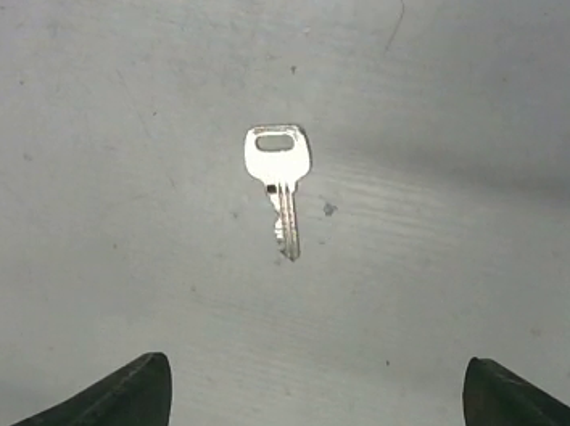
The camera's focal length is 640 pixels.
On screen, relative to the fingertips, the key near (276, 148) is higher.
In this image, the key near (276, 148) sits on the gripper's left.
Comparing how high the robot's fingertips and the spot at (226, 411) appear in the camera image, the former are higher.
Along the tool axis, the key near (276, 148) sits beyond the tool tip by 107 millimetres.
